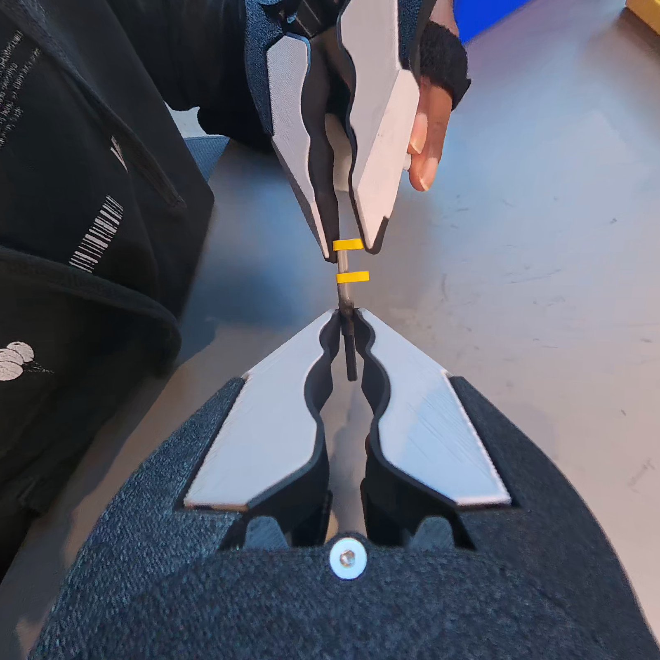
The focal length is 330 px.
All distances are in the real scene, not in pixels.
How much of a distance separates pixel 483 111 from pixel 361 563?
0.346m

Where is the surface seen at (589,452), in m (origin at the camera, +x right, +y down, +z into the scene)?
(0.126, 0.059, 0.150)

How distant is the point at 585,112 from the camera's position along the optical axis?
25.7 centimetres

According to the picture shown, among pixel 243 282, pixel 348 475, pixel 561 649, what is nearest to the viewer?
pixel 561 649

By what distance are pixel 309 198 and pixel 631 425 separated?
0.187 meters

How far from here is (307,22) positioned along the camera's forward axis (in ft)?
0.512

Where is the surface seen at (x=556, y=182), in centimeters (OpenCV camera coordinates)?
(16.2, -10.4, 23.1)

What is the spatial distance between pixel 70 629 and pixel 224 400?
47 mm

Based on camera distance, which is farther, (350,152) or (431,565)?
(350,152)

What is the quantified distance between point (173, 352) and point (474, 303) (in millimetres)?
190

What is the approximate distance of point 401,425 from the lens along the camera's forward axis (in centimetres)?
7.8

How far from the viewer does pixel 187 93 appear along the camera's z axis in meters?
0.330

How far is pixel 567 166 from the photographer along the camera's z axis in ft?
0.773

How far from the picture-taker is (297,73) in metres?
0.150

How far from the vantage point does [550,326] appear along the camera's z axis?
0.600ft

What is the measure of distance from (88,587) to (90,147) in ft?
0.684

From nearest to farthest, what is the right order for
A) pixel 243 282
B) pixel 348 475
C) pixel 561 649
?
pixel 561 649, pixel 348 475, pixel 243 282

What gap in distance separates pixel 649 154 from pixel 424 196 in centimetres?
15.8

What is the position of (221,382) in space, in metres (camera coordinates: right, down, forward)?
(-0.067, 0.034, 0.213)

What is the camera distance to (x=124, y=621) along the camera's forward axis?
45 millimetres

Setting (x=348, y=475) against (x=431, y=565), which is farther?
(x=348, y=475)

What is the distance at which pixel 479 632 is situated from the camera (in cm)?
4.1
